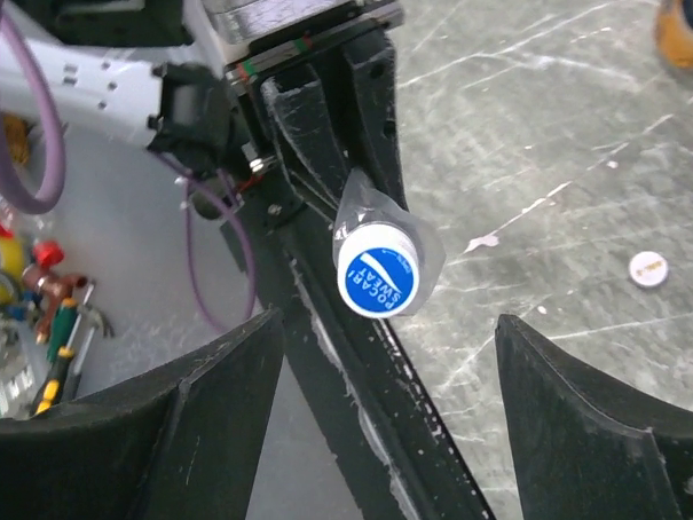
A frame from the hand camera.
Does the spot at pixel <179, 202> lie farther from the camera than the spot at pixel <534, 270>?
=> Yes.
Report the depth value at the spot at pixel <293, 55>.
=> 0.201 m.
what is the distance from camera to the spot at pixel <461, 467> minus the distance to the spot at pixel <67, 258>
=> -0.294 m.
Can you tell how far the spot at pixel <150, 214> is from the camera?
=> 0.671 m.
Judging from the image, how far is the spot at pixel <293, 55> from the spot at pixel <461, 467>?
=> 0.388 m.
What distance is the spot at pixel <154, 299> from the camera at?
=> 0.652 m.
